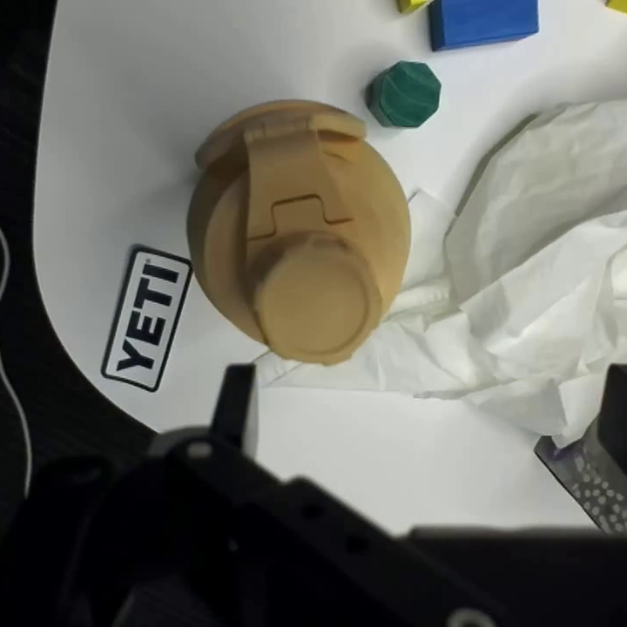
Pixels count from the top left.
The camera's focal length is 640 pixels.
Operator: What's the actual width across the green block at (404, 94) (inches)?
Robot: 1.8
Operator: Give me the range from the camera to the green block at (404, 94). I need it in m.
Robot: 0.406
